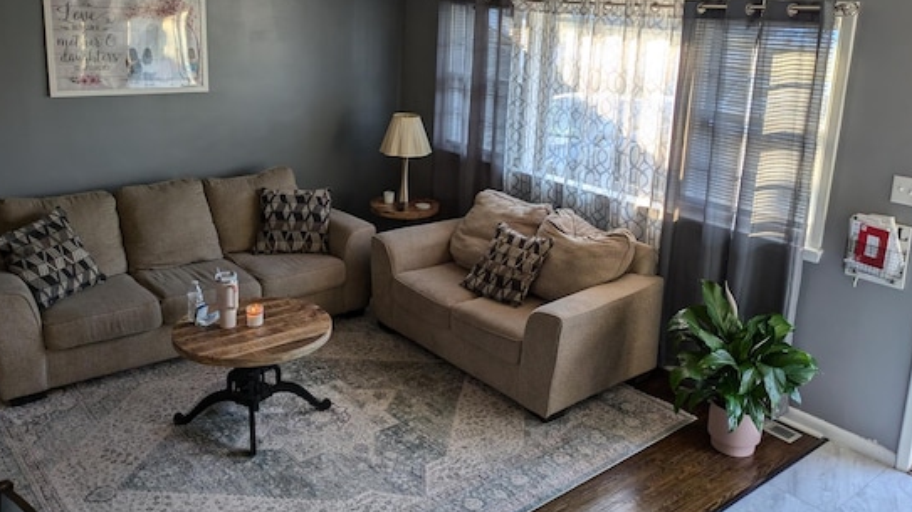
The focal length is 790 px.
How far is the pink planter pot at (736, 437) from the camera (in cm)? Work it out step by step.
Edge pixels: (707, 423), (760, 442)
True size: about 25.9 cm
Size in pixels = sqrt((760 - 707)^2 + (442 - 423)^2) = 56 px
Distance = focal length * true size / size in pixels = 790 * 25.9 / 56 = 365.4 cm
